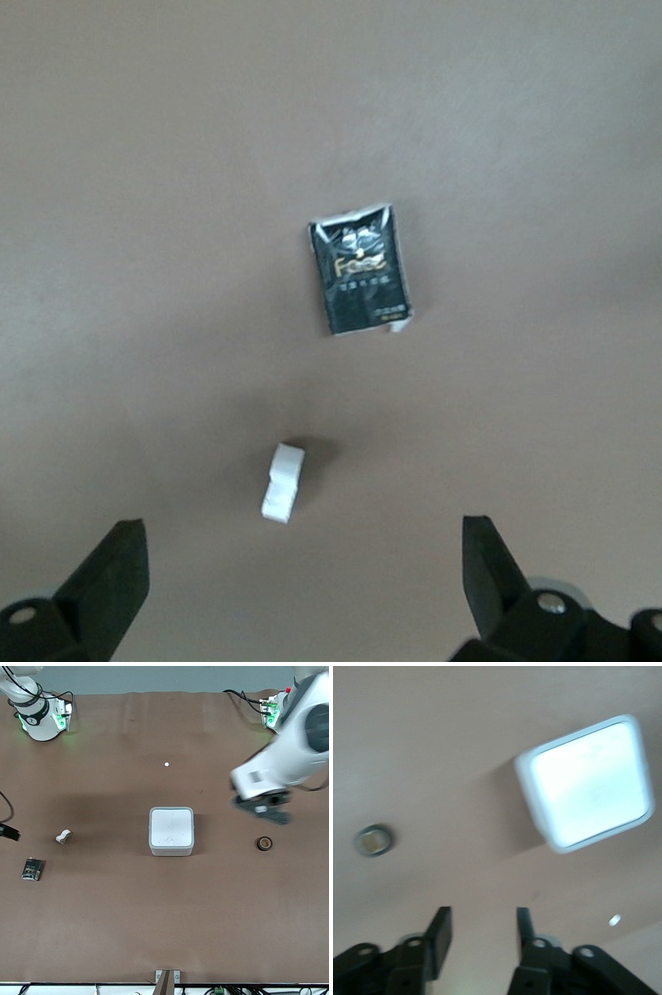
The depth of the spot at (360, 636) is 40.8 cm.
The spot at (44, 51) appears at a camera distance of 34.4 cm.
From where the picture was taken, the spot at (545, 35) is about 31.8 cm away.
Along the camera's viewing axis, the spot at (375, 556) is 39.4 cm out.
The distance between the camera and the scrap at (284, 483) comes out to 34.9 cm.
